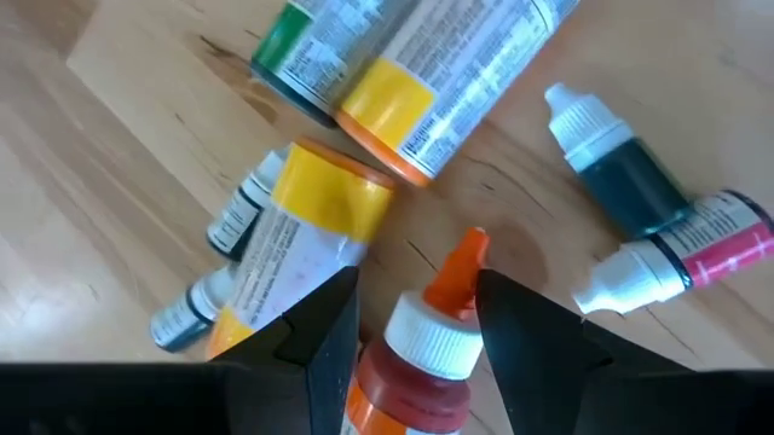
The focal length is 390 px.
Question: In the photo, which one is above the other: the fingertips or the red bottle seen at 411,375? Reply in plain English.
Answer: The fingertips appear above the red bottle seen at 411,375 in the photo.

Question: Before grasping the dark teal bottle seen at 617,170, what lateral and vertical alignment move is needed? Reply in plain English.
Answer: Needs 5.2 cm to the right and 3.2 cm up to point at the dark teal bottle seen at 617,170.

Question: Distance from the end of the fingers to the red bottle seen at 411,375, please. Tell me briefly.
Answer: 2.3 cm away.

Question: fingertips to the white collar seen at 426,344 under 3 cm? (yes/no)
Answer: Yes.

